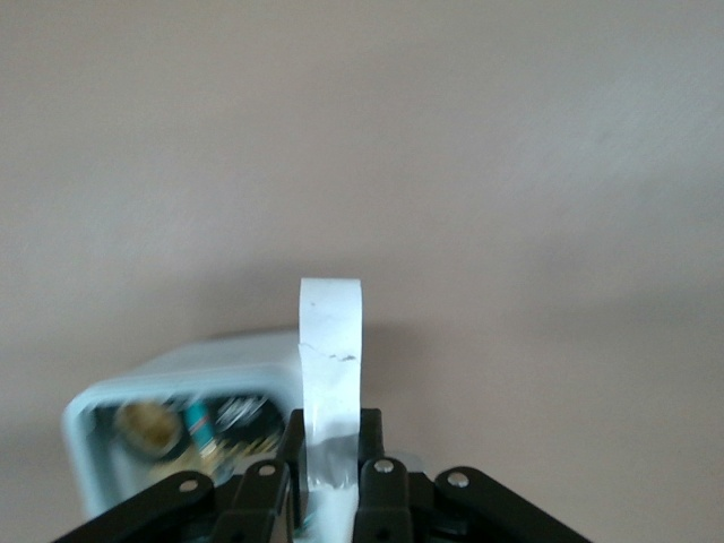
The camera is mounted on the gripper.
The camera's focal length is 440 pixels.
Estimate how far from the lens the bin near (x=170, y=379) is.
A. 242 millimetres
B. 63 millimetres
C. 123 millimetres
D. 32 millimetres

A. 242 millimetres

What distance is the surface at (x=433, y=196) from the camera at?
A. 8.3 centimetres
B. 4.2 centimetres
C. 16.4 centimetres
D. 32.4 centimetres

D. 32.4 centimetres

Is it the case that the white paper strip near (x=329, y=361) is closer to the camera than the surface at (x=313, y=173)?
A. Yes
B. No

A. Yes

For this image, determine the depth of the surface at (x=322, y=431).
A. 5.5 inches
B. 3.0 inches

A. 5.5 inches

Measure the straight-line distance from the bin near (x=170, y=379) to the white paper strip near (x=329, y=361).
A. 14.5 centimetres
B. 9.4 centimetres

A. 14.5 centimetres

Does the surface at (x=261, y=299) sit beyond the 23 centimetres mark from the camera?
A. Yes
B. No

A. Yes

